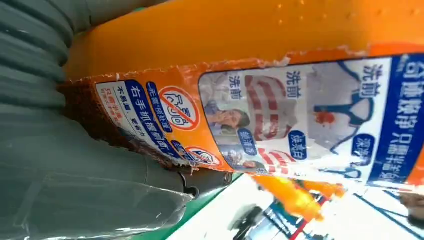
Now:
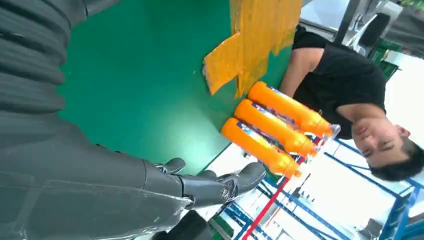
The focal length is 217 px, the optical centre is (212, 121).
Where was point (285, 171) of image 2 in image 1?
[304, 212]
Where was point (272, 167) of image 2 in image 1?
[289, 206]
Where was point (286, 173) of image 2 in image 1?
[306, 214]
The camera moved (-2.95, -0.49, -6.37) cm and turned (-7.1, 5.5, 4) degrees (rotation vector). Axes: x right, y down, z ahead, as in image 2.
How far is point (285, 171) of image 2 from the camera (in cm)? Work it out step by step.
Same point in image 1: (304, 212)
Lens distortion: small
Without the rotation = (304, 212) rotated by (7.1, -5.5, -4) degrees = (282, 174)
Parallax in x = 282 - 285 = -3 px, too small to triangulate
Depth by eye ≈ 71.0 cm
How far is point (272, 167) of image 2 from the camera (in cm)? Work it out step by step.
Same point in image 1: (289, 206)
Lens distortion: small
Without the rotation = (289, 206) rotated by (7.1, -5.5, -4) degrees = (268, 170)
Parallax in x = 268 - 272 = -4 px, too small to triangulate
Depth by eye ≈ 72.0 cm
